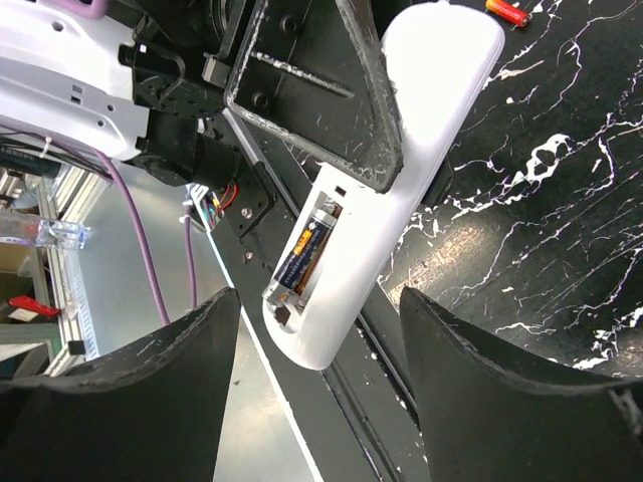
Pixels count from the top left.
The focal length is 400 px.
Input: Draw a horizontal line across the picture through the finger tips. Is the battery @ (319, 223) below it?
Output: No
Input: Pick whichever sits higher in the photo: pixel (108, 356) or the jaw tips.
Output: The jaw tips
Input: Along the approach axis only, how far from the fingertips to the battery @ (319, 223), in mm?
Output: Around 23 mm
